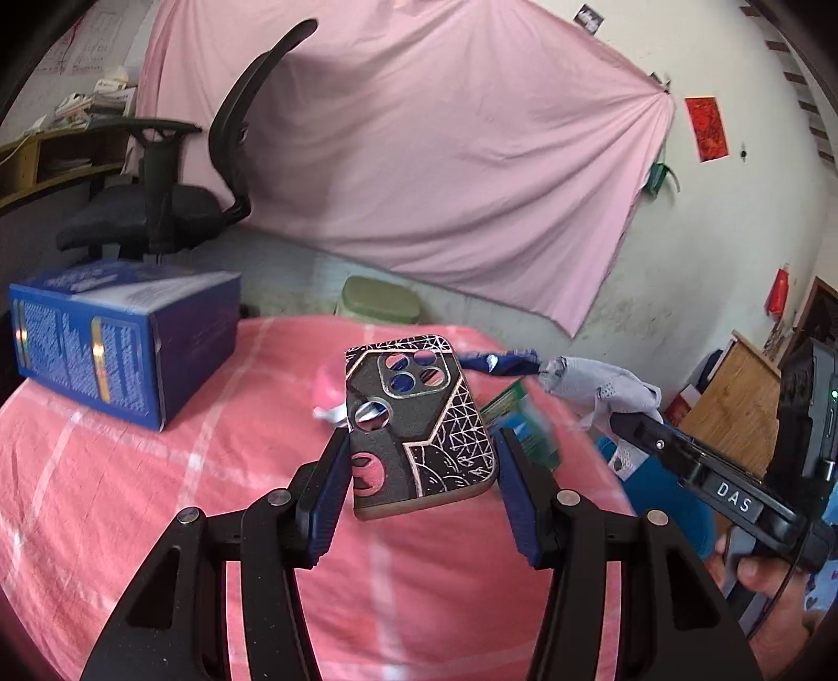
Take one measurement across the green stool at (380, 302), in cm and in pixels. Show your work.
Physical span ≈ 23.0 cm
Endpoints: (341, 293), (419, 311)
Apparent span = √((419 − 341)² + (311 − 293)²) = 80 px
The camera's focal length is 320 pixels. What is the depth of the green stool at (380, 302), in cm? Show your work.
Distance = focal length × physical span ÷ apparent span = 320 × 23.0 ÷ 80 = 92.0 cm
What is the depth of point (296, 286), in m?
1.048
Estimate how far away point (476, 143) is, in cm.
81.5
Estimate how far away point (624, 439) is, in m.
0.152
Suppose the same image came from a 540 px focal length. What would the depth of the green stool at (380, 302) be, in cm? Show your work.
Distance = focal length × physical span ÷ apparent span = 540 × 23.0 ÷ 80 = 155.2 cm
